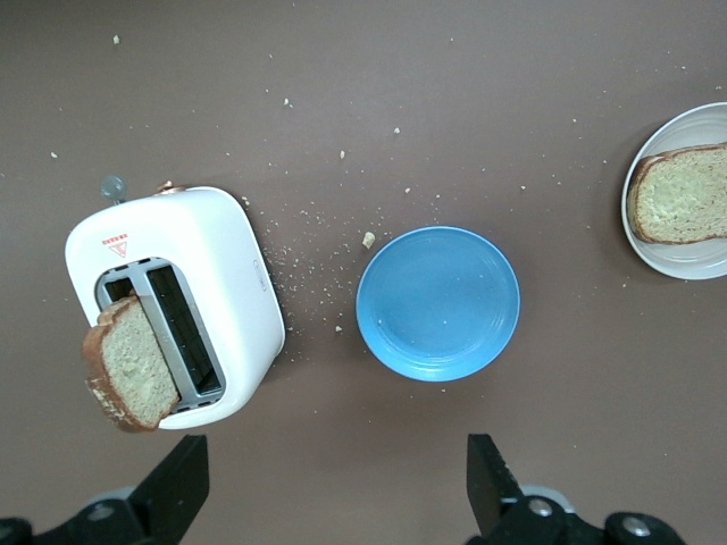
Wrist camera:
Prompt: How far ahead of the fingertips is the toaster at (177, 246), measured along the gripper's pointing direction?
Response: around 22.4 cm

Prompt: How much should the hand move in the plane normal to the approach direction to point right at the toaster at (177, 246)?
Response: 15.5 cm to the left; 6.9 cm up

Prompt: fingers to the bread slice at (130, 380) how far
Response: around 27.0 cm

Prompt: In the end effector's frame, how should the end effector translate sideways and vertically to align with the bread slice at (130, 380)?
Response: 18.5 cm to the left; 4.0 cm down

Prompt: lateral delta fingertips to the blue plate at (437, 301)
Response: 9.8 cm to the right

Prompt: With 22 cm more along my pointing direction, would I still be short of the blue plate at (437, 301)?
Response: yes

